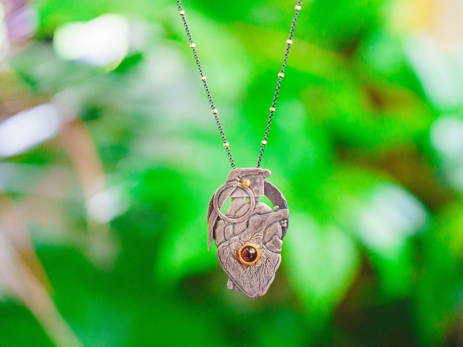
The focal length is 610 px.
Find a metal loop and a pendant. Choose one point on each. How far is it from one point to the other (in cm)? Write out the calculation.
Metal loop: at (219, 206), depth ≈ 22.8 cm
Pendant: at (248, 230), depth ≈ 22.9 cm
Gap in the image plane ≈ 1.4 cm
Depth gap = 22.9 - 22.8 = 0.1 cm
Distance = sqrt(gap in the image plane^2 + depth gap^2) = sqrt(1.4^2 + 0.1^2) = 1.4 cm
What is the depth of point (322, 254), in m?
0.314
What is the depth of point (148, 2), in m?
0.318
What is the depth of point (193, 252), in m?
0.309
